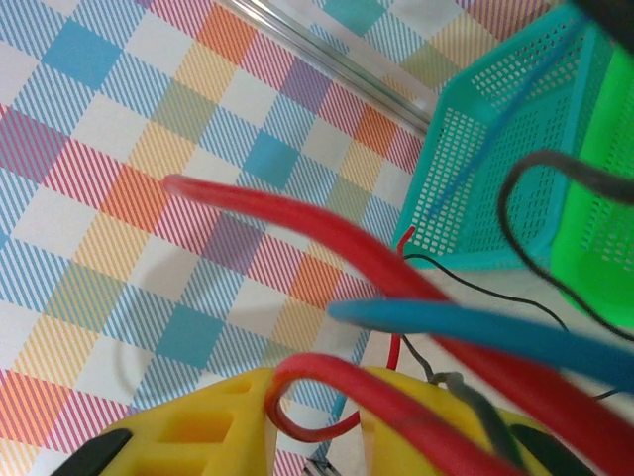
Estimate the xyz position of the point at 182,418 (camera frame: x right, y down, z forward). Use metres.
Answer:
(-0.024, 0.033, 0.071)

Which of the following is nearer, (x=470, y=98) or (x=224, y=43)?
(x=470, y=98)

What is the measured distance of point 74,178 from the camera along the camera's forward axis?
608mm

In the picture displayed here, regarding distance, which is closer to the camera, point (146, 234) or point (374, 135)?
point (146, 234)

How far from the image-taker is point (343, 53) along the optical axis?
776 mm

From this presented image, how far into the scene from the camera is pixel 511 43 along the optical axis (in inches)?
21.51

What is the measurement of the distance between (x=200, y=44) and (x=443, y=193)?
0.504 meters

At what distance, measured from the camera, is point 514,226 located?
0.530 meters

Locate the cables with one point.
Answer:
(297, 213)

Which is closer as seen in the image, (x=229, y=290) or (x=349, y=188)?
(x=229, y=290)

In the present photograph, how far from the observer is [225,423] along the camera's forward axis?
7.1cm

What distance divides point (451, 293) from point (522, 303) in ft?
0.409

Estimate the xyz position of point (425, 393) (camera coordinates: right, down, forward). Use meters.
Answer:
(0.022, 0.030, 0.075)

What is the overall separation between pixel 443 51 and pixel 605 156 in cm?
40.9

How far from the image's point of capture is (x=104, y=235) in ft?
2.027

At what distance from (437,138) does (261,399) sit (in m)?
0.631

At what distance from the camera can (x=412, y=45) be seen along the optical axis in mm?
691

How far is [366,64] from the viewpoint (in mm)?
782
